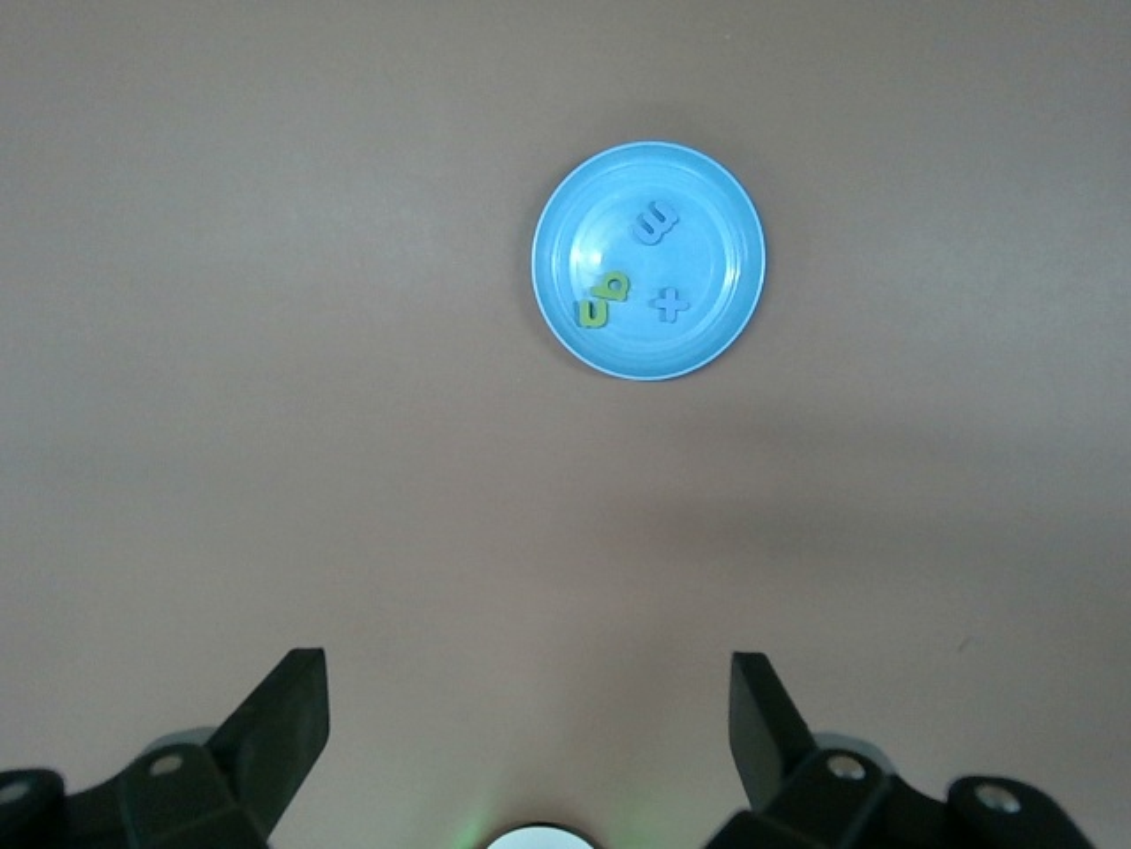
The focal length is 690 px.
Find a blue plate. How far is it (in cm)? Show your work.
Position in the image: (649, 243)
Opposite edges: (648, 142), (648, 379)
Apparent size = 379 − 142 = 237 px
Actual size ≈ 19.9 cm
Depth = focal length × actual size ÷ apparent size = 690 × 19.9 ÷ 237 = 57.9 cm
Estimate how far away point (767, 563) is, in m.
0.651
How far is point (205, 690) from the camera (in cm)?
69.3
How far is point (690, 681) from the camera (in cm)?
67.3
